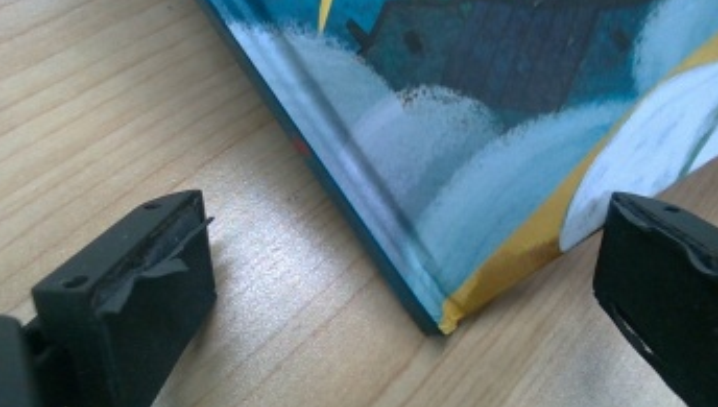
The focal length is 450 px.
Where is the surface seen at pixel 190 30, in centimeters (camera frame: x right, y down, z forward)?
(-4.8, -4.9, 13.2)

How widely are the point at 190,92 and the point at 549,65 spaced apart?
0.090 m

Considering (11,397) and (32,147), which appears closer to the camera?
(11,397)

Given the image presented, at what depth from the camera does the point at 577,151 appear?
10.0 centimetres

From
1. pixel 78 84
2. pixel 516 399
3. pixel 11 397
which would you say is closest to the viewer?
pixel 11 397

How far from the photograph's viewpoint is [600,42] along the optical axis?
102 millimetres

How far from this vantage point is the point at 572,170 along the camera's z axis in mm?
99

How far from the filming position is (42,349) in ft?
0.201

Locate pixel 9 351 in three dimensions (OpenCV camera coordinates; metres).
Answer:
(-0.044, 0.019, 0.057)

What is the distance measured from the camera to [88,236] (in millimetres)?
102

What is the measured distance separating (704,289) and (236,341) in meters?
0.085

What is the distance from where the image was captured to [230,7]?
0.365 ft

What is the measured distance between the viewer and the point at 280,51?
0.333 feet

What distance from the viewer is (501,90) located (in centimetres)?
10.0

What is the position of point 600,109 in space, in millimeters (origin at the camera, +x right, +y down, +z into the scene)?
(54, -21, 101)

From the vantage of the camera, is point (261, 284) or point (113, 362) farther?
point (261, 284)

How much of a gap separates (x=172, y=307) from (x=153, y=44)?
0.085 metres

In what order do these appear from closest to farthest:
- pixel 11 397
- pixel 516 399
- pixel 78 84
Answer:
pixel 11 397 → pixel 516 399 → pixel 78 84

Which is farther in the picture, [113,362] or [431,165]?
[431,165]

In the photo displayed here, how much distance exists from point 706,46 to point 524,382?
0.097m

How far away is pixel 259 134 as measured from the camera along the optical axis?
119 mm

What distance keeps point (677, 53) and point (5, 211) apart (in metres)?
0.165

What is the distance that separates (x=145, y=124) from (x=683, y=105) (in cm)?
13.0
